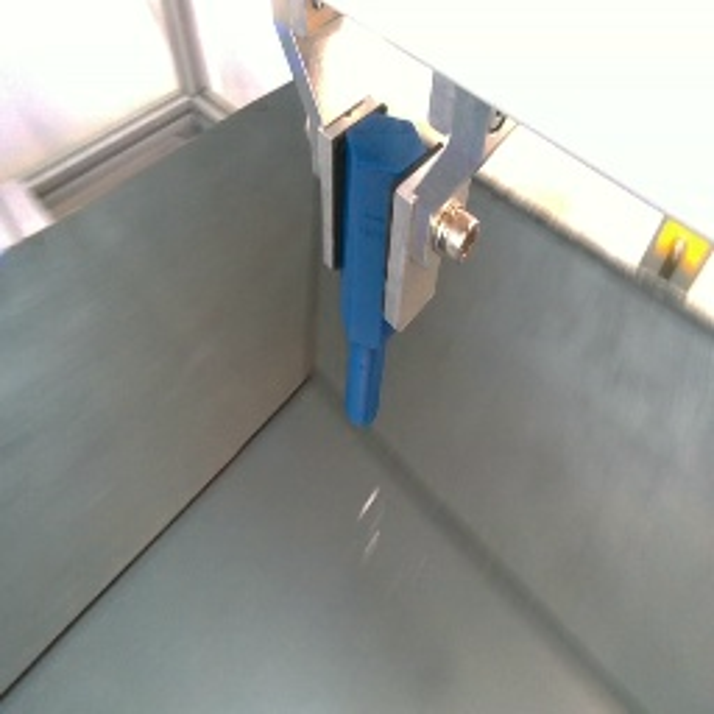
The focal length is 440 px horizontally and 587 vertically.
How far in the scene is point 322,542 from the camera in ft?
1.270

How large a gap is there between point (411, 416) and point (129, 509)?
25.6 centimetres

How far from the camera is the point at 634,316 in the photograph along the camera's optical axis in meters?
0.309

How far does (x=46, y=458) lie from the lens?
0.337 meters

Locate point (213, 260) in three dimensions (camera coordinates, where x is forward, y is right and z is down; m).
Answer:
(0.404, -0.125, -0.069)

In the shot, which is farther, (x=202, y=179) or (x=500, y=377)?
(x=202, y=179)

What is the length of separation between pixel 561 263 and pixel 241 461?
12.30 inches

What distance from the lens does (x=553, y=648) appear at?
34.5 centimetres

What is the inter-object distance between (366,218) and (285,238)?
1.064 feet

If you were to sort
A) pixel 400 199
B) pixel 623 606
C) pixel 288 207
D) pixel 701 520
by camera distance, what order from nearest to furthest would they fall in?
pixel 400 199, pixel 701 520, pixel 623 606, pixel 288 207

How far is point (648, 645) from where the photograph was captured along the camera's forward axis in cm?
31.5

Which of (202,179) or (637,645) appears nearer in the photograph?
(637,645)

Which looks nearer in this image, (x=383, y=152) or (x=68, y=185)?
(x=383, y=152)

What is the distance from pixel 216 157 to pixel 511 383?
30.3 cm

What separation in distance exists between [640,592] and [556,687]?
83 millimetres

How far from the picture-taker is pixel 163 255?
1.248ft

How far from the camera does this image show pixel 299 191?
1.477 feet

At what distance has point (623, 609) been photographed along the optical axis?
0.323 m

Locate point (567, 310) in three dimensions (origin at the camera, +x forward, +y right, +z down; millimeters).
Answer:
(334, 168, -28)

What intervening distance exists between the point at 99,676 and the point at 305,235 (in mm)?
341

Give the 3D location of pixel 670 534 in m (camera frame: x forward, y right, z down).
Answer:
(0.310, 0.231, 0.094)

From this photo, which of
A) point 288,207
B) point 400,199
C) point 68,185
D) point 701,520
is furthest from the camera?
point 68,185

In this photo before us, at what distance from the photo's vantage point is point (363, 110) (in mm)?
130
